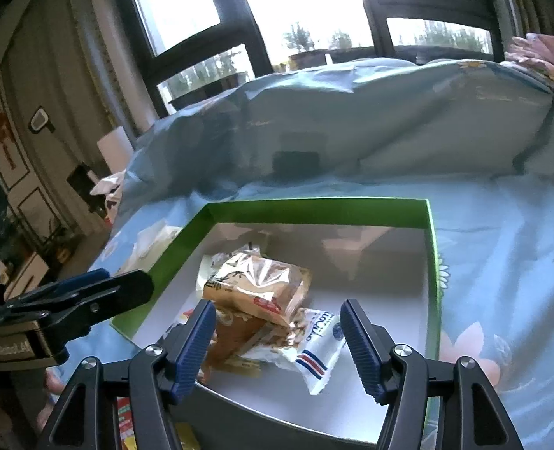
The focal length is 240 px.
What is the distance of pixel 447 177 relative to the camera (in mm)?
306

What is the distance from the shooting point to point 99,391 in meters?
0.05

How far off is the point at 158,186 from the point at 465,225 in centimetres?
71.2

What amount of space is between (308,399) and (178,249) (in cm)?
21.3

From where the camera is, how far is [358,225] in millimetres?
239

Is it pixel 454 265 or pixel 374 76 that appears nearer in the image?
pixel 454 265

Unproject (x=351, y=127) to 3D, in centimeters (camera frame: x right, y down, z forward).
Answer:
(13.4, -17.8, 39.6)

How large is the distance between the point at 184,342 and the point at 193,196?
44.7 cm

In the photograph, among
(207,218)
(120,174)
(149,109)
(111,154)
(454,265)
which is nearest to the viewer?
(454,265)

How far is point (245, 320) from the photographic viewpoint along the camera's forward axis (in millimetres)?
183

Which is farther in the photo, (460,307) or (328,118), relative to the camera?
(328,118)

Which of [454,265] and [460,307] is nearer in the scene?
[460,307]

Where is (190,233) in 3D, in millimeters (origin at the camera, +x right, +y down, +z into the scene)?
(-107, 9, 287)

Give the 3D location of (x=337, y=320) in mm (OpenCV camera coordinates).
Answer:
(44, 70, 163)

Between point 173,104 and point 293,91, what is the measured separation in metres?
1.08

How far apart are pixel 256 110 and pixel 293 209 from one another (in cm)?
30.5

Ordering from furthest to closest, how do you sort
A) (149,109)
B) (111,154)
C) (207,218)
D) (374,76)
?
1. (149,109)
2. (111,154)
3. (374,76)
4. (207,218)

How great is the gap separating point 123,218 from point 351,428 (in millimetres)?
715

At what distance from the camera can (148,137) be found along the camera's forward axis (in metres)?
0.64

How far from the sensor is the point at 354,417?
127 mm

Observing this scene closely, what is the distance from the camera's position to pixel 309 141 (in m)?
0.43

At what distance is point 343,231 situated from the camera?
25.3cm

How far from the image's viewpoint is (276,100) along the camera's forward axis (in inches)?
17.40
